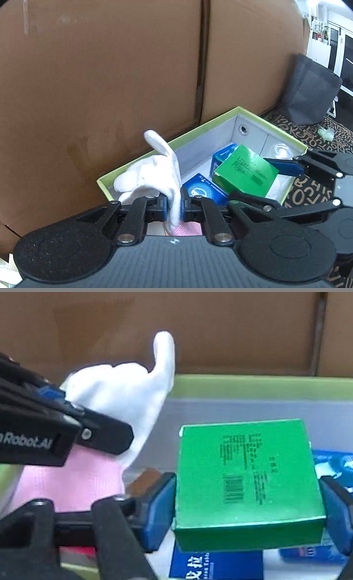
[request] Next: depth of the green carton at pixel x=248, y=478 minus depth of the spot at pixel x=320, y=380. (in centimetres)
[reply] -10
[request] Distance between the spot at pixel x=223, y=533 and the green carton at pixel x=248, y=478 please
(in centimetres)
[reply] 2
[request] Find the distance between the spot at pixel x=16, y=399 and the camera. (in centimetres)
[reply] 12
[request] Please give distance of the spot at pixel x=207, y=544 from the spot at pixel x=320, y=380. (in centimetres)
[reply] 15
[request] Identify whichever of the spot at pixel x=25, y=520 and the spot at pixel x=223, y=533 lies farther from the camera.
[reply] spot at pixel x=223, y=533
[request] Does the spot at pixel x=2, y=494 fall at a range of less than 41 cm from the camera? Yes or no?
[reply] yes
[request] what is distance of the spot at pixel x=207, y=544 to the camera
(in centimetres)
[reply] 12
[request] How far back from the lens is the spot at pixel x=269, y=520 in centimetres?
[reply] 11
